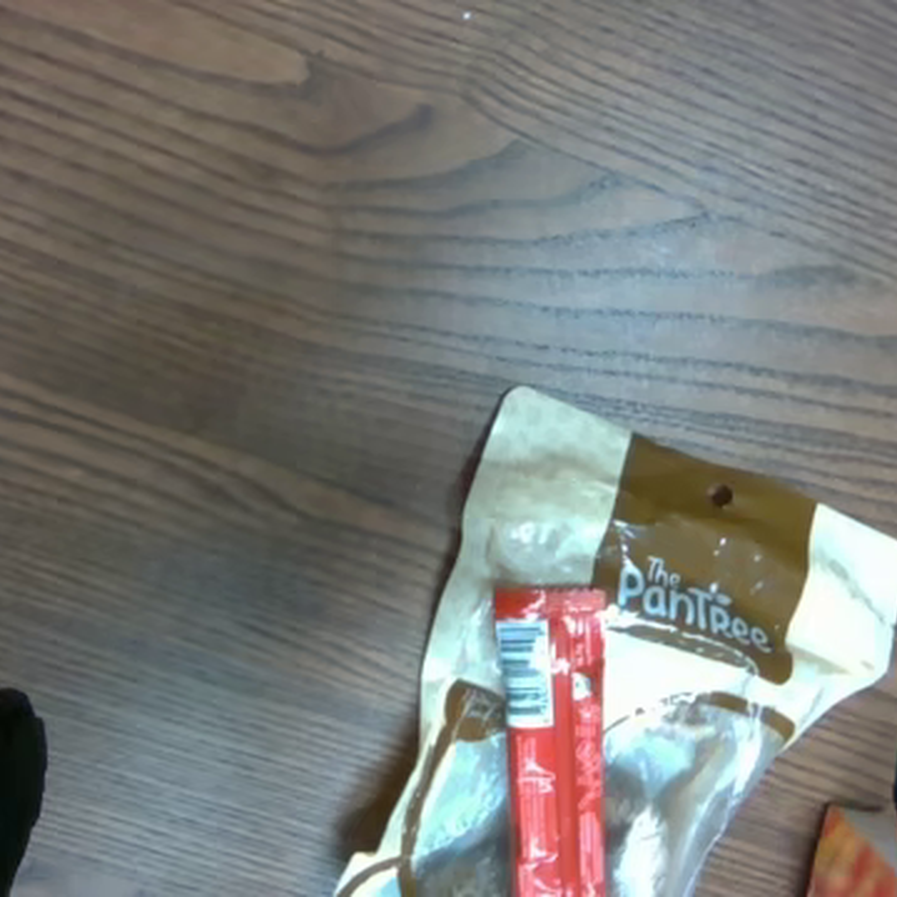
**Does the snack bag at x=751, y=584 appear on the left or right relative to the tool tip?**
Right.

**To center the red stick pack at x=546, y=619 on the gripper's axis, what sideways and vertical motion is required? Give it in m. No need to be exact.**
Right by 0.03 m, down by 0.08 m.

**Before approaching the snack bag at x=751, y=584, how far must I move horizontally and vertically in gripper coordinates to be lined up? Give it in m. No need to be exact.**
Right by 0.09 m, down by 0.08 m.

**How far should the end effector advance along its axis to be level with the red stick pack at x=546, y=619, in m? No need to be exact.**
Around 0.13 m.

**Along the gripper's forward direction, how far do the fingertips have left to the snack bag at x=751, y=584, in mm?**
Around 142 mm.

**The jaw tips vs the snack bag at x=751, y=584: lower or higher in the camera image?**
Lower.

